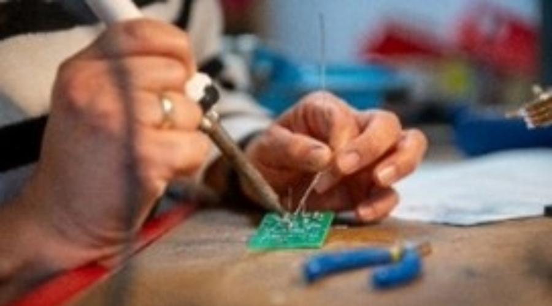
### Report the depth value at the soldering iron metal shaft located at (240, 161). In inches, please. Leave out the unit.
38.7

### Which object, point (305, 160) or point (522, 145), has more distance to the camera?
point (522, 145)

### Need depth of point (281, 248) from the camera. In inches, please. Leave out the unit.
36.0

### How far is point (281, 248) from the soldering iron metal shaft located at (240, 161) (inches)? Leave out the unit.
3.4

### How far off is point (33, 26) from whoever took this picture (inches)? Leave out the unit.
41.2

